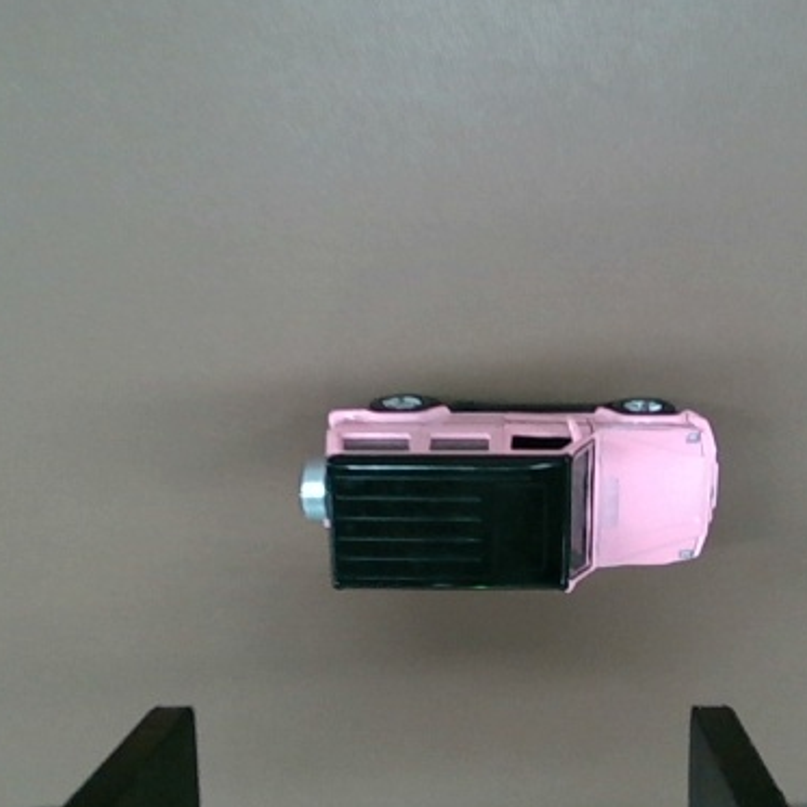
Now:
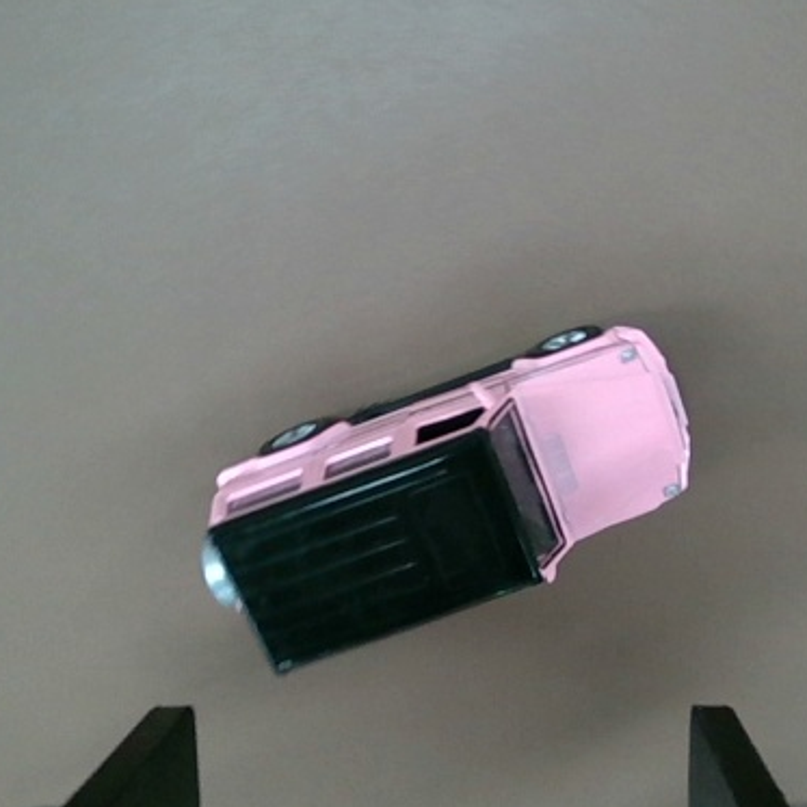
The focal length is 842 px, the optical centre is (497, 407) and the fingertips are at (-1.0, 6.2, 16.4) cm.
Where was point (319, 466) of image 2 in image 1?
[425, 437]
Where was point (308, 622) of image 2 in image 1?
[376, 556]
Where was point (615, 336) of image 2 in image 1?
[686, 419]
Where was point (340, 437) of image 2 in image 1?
[443, 419]
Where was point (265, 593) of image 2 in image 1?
[352, 522]
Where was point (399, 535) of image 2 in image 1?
[474, 514]
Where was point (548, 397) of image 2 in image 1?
[620, 447]
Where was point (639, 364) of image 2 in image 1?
[698, 448]
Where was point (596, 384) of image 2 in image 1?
[660, 450]
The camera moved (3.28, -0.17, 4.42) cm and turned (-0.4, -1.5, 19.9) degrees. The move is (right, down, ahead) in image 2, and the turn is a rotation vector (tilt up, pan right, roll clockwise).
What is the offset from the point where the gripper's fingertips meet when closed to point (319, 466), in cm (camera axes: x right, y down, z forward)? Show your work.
Same point in image 1: (425, 437)
Lens distortion: small
With the camera's turn undone = (425, 437) rotated by (0.4, 1.5, -19.9) degrees = (460, 450)
Shift in x = 460 − 319 = 141 px
Pixels from centre = 460 − 497 = -37 px
Depth = (focal length × move right − pixels from centre × move ahead) / shift = (842 × 3.28 − (-37) × 4.42) / 141 = (2761.76 − (-163.54)) / 141 = 2925.3 / 141 = 20.7 cm
Right of the camera = (x − centre x) × depth / focal length = (319 − 497) × 20.7 / 842 = -4.4 cm
Down from the camera = (y − centre y) × depth / focal length = (466 − 407) × 20.7 / 842 = 1.5 cm
Offset = (right, down, depth) − fingertips = (-4.4, 1.5, 20.7) − (-1.0, 6.2, 16.4) = (-3.4, -4.7, 4.3) cm
Between the fingers? no
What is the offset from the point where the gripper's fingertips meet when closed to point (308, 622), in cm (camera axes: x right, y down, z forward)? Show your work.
Same point in image 1: (376, 556)
Lens distortion: small
With the camera's turn undone = (376, 556) rotated by (0.4, 1.5, -19.9) degrees = (455, 578)
Shift in x = 455 − 308 = 147 px
Pixels from centre = 455 − 497 = -42 px
Depth = (focal length × move right − pixels from centre × move ahead) / shift = (842 × 3.28 − (-42) × 4.42) / 147 = (2761.76 − (-185.64)) / 147 = 2947.4 / 147 = 20.1 cm
Right of the camera = (x − centre x) × depth / focal length = (308 − 497) × 20.1 / 842 = -4.5 cm
Down from the camera = (y − centre y) × depth / focal length = (622 − 407) × 20.1 / 842 = 5.1 cm
Offset = (right, down, depth) − fingertips = (-4.5, 5.1, 20.1) − (-1.0, 6.2, 16.4) = (-3.5, -1.1, 3.7) cm
Between the fingers? no
